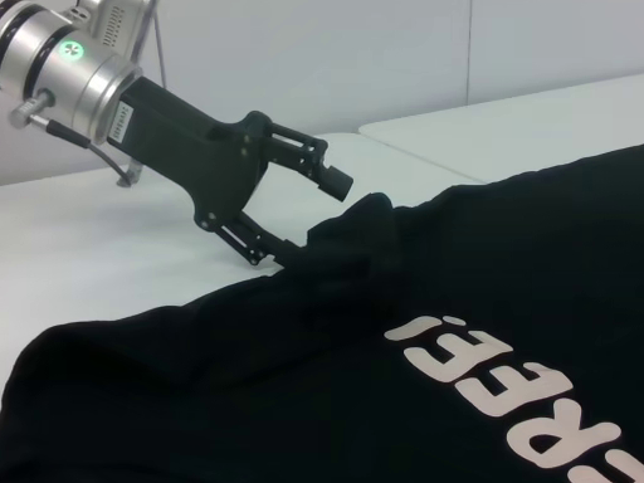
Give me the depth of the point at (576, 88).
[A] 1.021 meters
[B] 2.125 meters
A
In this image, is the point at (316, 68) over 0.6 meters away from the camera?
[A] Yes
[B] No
A
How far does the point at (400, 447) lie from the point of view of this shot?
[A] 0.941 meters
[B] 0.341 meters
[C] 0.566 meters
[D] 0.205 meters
B
